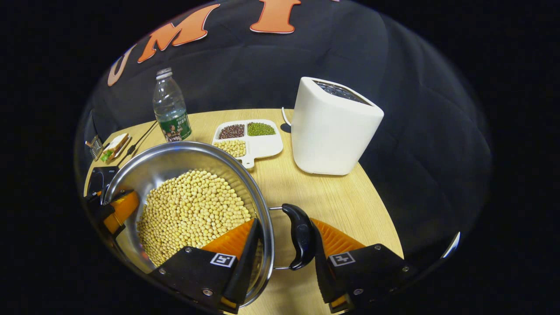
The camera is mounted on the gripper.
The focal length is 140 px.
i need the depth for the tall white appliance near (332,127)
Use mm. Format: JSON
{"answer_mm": 154}
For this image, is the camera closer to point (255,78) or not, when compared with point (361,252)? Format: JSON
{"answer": false}
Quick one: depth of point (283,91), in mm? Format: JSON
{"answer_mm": 441}
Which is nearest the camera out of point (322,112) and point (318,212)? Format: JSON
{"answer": "point (322,112)"}
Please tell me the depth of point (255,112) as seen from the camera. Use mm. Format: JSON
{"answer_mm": 402}
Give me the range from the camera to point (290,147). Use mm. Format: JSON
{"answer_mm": 272}
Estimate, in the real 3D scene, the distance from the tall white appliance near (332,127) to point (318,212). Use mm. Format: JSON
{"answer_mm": 123}
